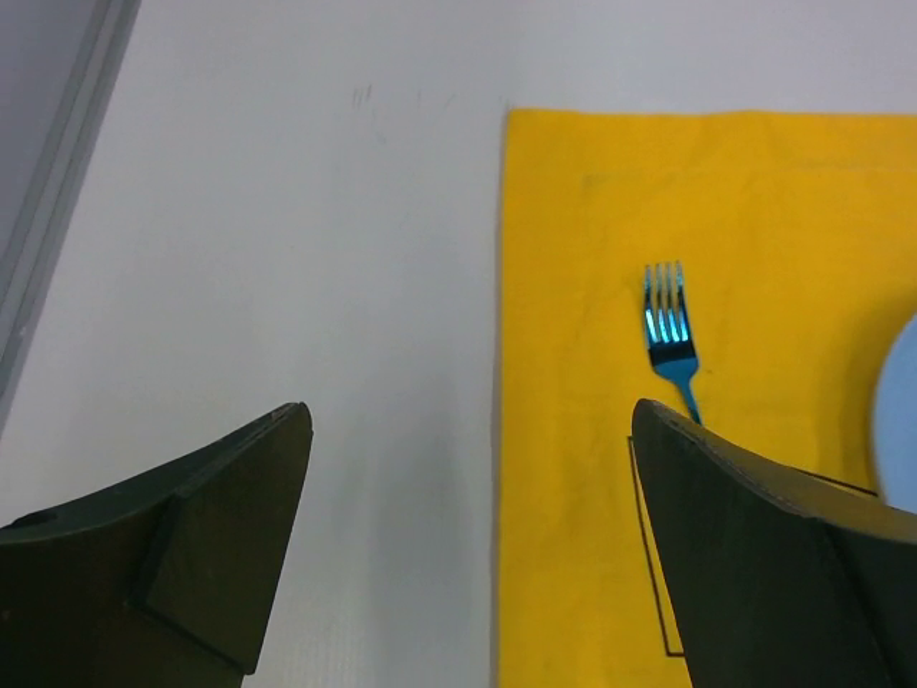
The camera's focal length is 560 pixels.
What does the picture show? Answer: A gripper's view of a blue fork on a yellow mat, with part of a light blue rounded object at the right edge.
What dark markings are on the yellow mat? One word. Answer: Lines
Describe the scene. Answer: A yellow mat lies on a pale, whitish surface, with a metallic blue fork resting on it. Part of a light blue rounded object shows at the right edge, and thin dark lines mark the mat. Two dark gripper fingers reach in from the bottom corners.
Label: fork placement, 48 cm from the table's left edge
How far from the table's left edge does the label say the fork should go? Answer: 48 cm
To get my fingers lined up with the fork near 671,331, which way and how far do I move sideways, in metres? Format: JSON Positive means right. Answer: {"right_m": 0.101}
